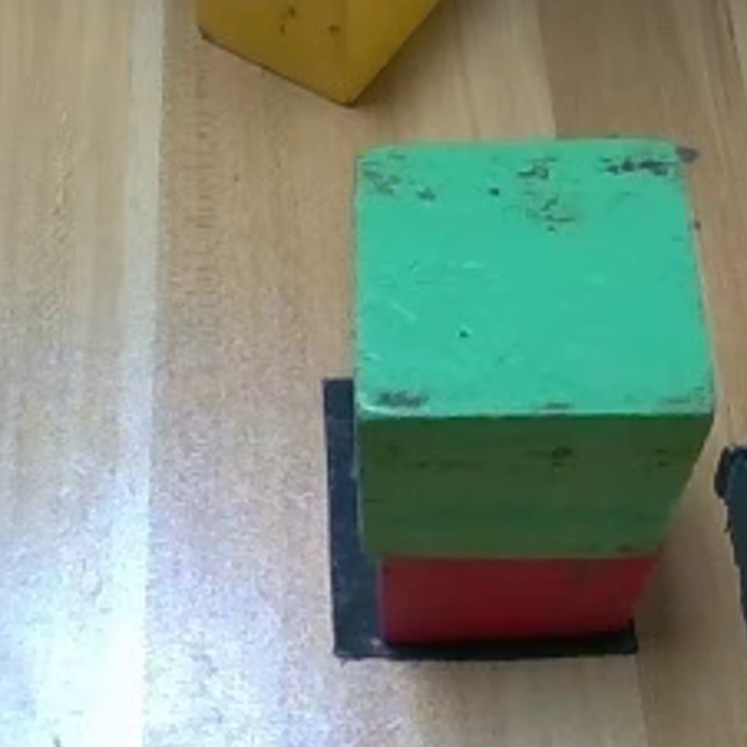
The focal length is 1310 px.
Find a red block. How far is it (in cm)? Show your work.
Pixel: (437, 596)
Opposite edges: (381, 602), (639, 598)
Size in the image = sqrt((639 - 381)**2 + (602 - 598)**2) = 258 px
Actual size ~ 3.9 cm
Depth = focal length * actual size / size in the image = 1310 * 3.9 / 258 = 19.8 cm
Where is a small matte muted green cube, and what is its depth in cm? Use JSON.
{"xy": [533, 348], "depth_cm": 15.1}
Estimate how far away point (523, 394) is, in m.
0.149
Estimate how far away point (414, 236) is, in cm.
16.0
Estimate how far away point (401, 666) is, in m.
0.212
